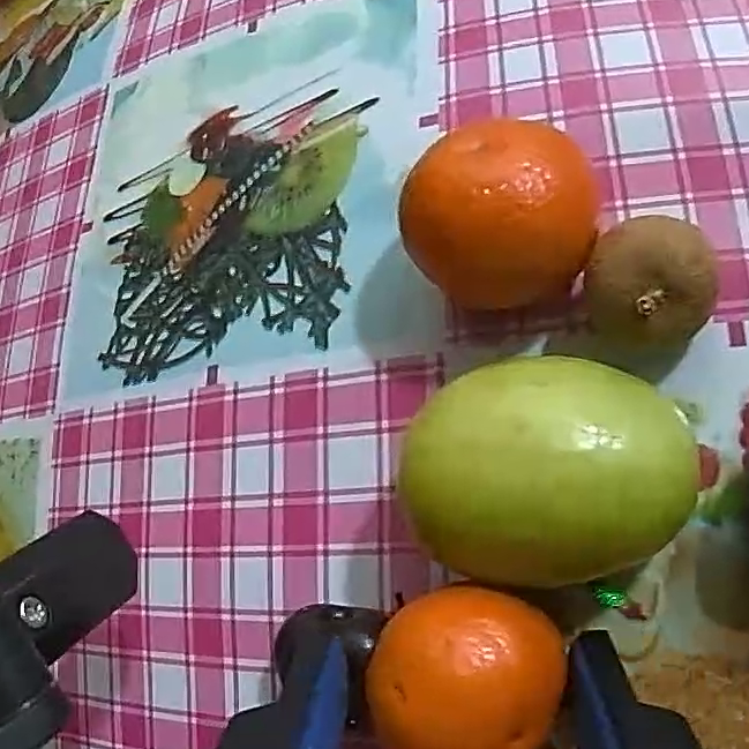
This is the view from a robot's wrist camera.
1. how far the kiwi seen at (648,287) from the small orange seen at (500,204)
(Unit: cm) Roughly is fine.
3 cm.
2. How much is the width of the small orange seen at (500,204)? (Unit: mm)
37 mm.
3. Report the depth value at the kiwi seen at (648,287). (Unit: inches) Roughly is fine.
5 in.
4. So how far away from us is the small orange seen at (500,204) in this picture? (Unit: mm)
120 mm.
